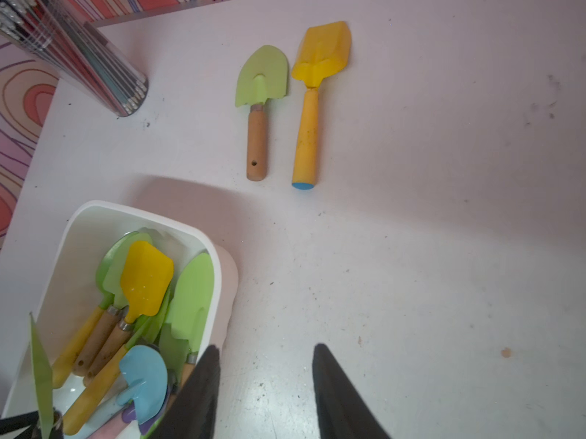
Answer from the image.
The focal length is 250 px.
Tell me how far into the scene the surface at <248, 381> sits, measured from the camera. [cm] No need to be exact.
about 26 cm
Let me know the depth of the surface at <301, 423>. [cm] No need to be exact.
about 24 cm
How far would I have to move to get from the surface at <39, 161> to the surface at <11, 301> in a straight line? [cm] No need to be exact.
about 26 cm
